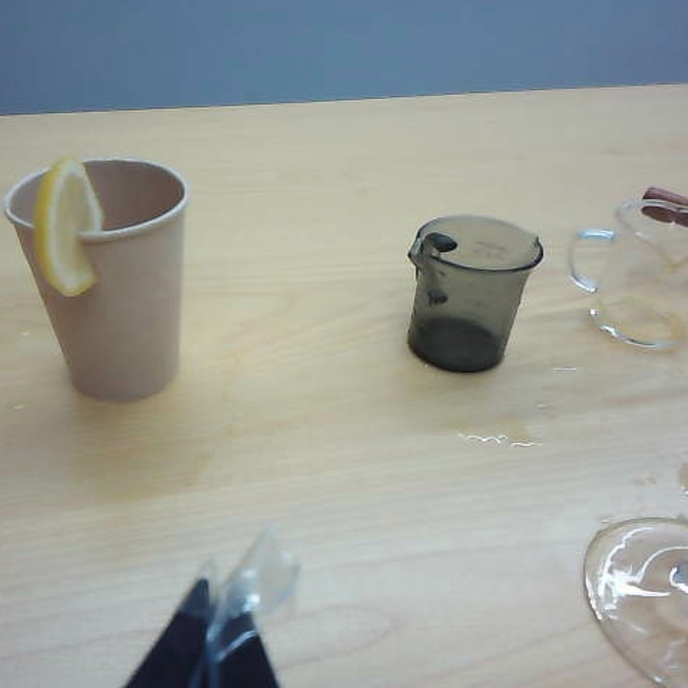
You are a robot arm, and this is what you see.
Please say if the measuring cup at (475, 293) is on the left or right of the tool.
right
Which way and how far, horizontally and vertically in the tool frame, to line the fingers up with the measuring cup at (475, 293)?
right 0.098m / down 0.045m
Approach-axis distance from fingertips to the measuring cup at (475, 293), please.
0.212m
